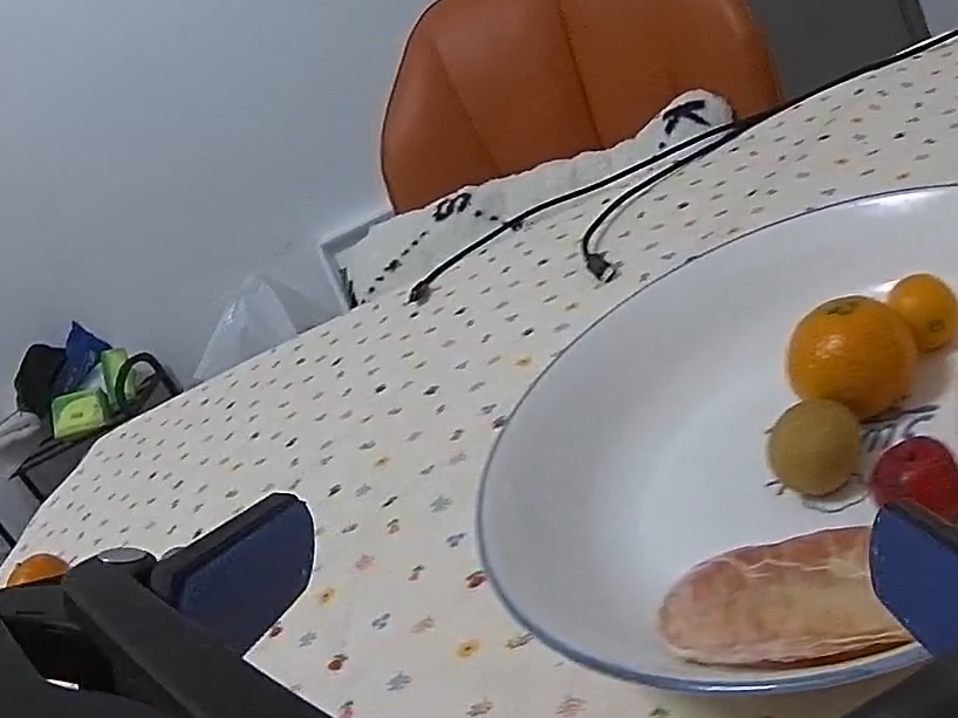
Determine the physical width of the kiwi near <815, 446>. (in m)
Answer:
0.027m
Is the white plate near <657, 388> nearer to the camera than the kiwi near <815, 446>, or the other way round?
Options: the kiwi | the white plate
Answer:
the kiwi
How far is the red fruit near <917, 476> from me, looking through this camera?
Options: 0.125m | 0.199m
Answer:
0.199m
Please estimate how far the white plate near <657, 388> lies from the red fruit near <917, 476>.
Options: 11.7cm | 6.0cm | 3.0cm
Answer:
11.7cm
